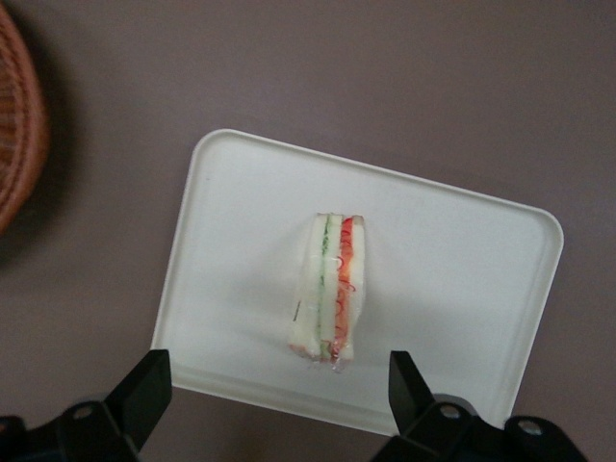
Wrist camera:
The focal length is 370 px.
What is the depth gap between the gripper fingertips and the tray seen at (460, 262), along the approach direction only?
a. 4.7 centimetres b. 10.1 centimetres c. 21.9 centimetres d. 2.1 centimetres
Answer: c.
What's the approach-axis offset to the reddish-brown basket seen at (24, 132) from the fingertips?
a. 27.2 centimetres b. 40.6 centimetres c. 18.2 centimetres
Answer: c.
up or down in the picture so the gripper points at the reddish-brown basket
a. up b. down
Answer: a.
Quick one: lateral offset from the jaws to the tray?
a. left: 16.7 centimetres b. right: 16.7 centimetres
Answer: b.
I need to line up with the reddish-brown basket. How far sideways?
a. right: 23.6 centimetres b. left: 23.6 centimetres
Answer: b.
